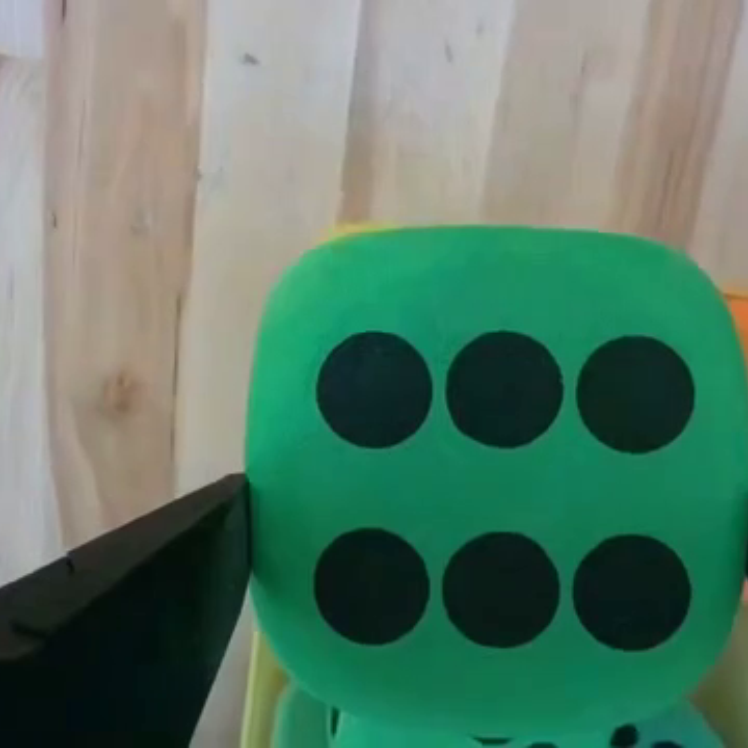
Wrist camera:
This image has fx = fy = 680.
> What depth would a depth sensor at the camera report for the green die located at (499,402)?
Approximately 3.7 inches.
> how much sideways and how much vertical for the gripper to target the green die
0.1 inches left; 0.8 inches up.
